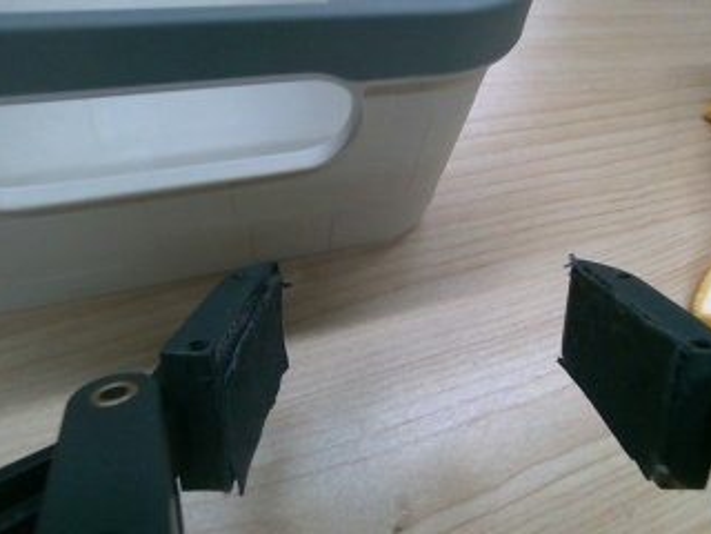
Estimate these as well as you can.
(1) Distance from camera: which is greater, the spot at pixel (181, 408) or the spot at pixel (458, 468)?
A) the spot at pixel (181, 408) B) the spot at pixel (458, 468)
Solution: B
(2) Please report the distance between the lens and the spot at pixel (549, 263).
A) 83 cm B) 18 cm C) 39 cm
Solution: B
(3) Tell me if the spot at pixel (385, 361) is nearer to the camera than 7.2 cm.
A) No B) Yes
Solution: A
